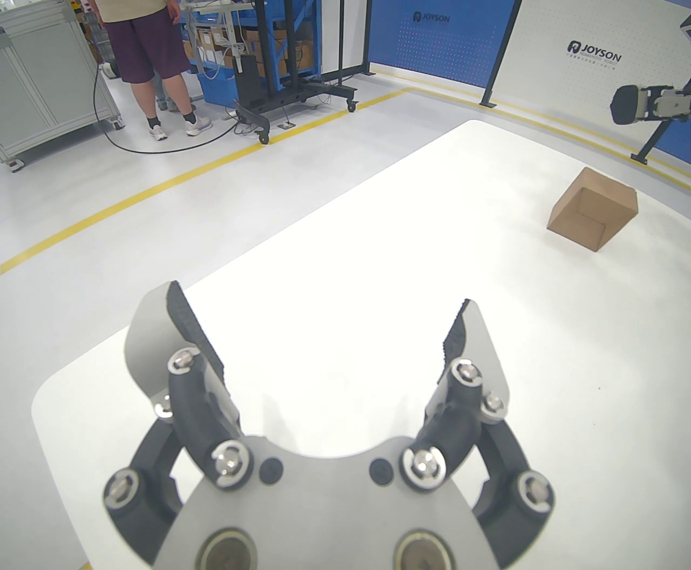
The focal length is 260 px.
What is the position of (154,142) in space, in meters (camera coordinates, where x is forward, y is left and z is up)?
(1.954, 1.383, 1.165)

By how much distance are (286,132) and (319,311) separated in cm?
217.5

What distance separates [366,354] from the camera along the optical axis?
0.873 ft

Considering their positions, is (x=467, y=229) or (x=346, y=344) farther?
(x=467, y=229)

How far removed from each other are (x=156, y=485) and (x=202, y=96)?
3.506 m

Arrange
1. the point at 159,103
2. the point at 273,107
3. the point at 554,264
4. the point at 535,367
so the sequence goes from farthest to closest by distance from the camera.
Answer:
1. the point at 159,103
2. the point at 273,107
3. the point at 554,264
4. the point at 535,367

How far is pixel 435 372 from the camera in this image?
25.6 cm

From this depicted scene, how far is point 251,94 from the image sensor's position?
1896mm

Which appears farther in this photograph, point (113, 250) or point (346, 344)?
point (113, 250)

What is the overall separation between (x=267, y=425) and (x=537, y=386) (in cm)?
26.7

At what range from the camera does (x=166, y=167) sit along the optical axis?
169.6 cm

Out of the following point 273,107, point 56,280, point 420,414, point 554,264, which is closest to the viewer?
point 420,414

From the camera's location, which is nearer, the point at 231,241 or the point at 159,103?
the point at 231,241

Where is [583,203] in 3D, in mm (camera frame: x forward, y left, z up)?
(355, -371, 126)

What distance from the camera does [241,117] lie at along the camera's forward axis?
6.731 ft

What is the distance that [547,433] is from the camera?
0.225 m

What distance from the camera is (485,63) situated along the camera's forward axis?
2295 mm

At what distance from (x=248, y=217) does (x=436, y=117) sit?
2034mm

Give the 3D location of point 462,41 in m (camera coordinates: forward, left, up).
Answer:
(2.300, -1.277, 2.385)

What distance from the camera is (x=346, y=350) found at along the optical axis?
268 millimetres

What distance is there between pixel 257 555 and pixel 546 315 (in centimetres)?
38.3

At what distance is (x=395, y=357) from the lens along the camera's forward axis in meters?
0.265

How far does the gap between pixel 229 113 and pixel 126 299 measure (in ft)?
6.715
